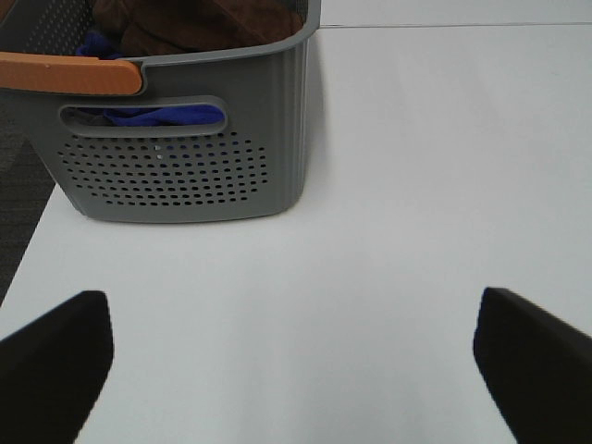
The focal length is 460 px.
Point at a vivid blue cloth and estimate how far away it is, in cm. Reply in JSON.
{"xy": [167, 115], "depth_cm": 36.6}
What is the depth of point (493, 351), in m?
0.11
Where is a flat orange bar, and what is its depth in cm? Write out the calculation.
Location: (69, 75)
Endpoints: (69, 94), (71, 56)
Size in the image = √((71 - 69)² + (94 - 56)²) = 38 px
True size ≈ 2.6 cm
Depth = focal length × true size / size in the image = 460 × 2.6 / 38 = 31.5 cm
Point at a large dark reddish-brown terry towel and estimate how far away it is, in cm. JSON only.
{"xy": [204, 22], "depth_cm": 47.4}
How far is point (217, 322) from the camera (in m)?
0.38
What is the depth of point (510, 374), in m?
0.11
